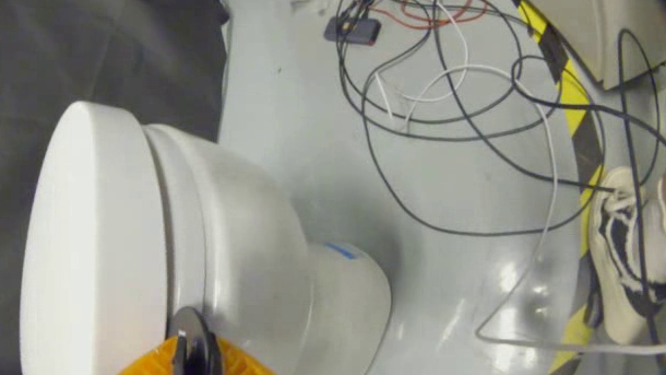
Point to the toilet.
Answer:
(239, 236)

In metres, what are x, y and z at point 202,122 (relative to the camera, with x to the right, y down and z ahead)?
(-0.320, -0.191, 0.847)

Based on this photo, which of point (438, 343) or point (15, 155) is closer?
point (438, 343)

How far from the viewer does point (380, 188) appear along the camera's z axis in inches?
19.38

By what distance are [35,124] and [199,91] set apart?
0.427 m

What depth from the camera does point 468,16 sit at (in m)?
0.434

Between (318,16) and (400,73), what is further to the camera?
(318,16)

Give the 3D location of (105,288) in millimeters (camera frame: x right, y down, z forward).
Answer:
(-90, 48, 119)

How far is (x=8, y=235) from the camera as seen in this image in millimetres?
451

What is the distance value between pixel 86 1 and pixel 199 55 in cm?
34.3

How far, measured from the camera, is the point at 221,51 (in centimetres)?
91.0

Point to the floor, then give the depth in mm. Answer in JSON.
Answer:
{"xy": [292, 115], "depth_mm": 642}

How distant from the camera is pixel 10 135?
0.467m

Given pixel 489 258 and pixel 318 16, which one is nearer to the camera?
pixel 489 258

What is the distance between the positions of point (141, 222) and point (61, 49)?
2.408ft

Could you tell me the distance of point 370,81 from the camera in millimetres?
538

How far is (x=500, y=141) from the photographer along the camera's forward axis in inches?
15.43

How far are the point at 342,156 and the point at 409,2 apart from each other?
317 millimetres

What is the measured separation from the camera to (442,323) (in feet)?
1.262
